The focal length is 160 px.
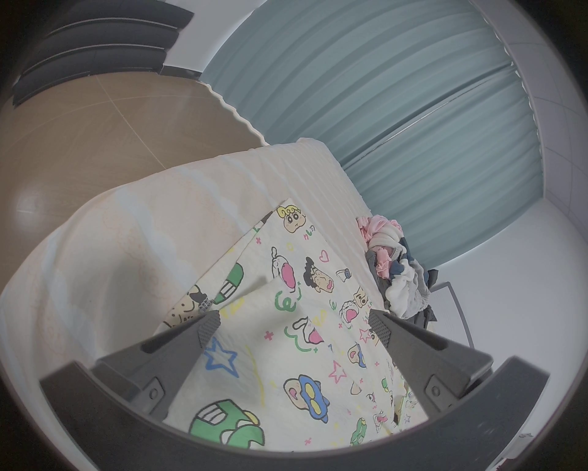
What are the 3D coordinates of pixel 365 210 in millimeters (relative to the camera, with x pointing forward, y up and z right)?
(926, 157, 447)

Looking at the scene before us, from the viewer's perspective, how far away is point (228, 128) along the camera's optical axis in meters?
1.042

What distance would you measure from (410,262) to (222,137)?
1262mm

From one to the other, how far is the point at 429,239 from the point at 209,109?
247.8 cm

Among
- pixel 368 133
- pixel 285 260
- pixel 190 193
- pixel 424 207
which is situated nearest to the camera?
pixel 190 193

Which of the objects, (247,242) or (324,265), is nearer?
(247,242)

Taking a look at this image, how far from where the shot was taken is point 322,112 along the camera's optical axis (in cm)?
108.2

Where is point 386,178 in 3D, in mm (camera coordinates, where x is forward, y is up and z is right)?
(1234, 504, 821)

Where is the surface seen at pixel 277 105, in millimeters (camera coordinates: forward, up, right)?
(1131, 1113, -134)

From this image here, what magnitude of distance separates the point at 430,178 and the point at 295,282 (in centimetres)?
163.2

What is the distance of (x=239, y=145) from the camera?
1031 mm

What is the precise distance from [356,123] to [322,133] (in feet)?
0.937

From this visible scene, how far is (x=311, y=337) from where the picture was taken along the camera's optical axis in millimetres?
133

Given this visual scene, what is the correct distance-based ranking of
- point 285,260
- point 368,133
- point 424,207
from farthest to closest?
point 424,207 → point 368,133 → point 285,260

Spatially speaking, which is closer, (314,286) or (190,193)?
(190,193)

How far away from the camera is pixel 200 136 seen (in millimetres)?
766

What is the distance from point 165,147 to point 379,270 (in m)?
1.011

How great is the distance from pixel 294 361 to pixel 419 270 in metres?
0.572

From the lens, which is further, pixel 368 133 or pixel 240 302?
pixel 368 133

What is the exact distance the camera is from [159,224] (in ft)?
0.317

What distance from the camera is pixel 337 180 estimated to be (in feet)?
2.298

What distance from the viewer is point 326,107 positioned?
105.3 centimetres

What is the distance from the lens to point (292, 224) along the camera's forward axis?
227 millimetres
